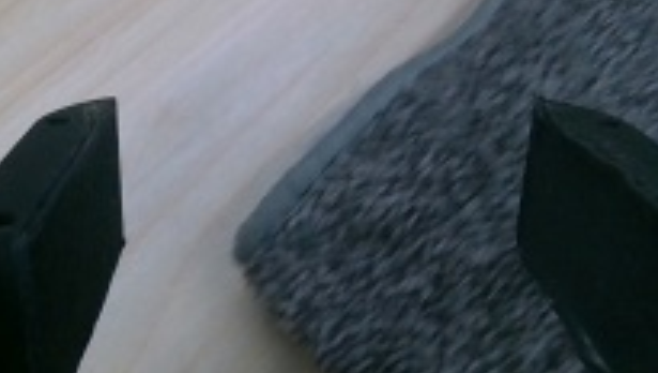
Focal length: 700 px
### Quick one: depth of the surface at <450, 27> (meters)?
0.159 m

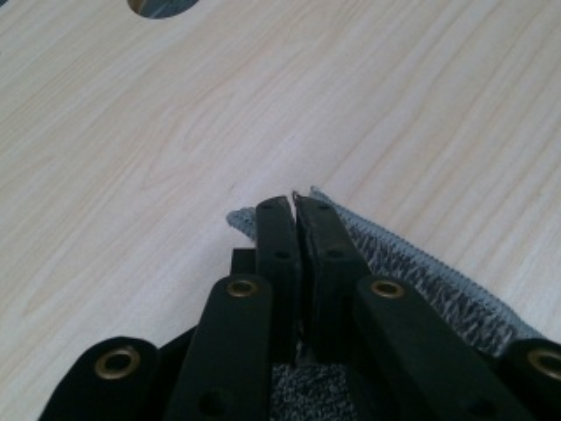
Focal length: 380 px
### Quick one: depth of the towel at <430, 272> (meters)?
0.126 m

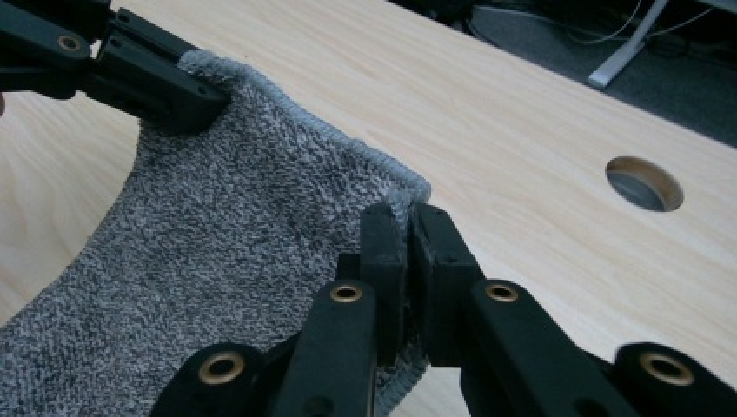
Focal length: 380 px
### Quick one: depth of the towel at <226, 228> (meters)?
0.125 m

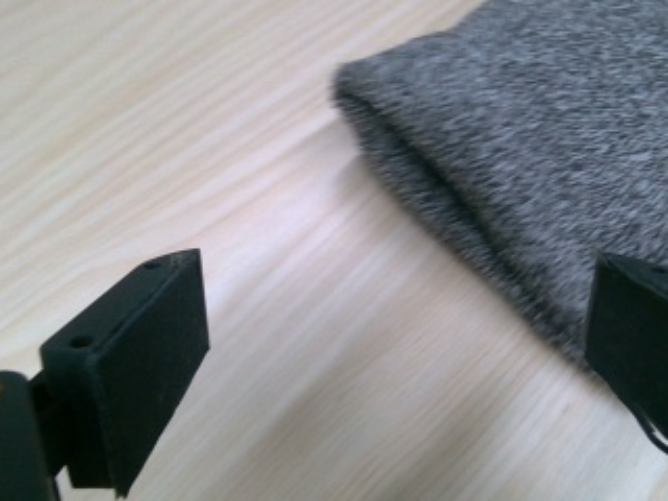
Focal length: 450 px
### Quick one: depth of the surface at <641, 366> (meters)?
0.077 m

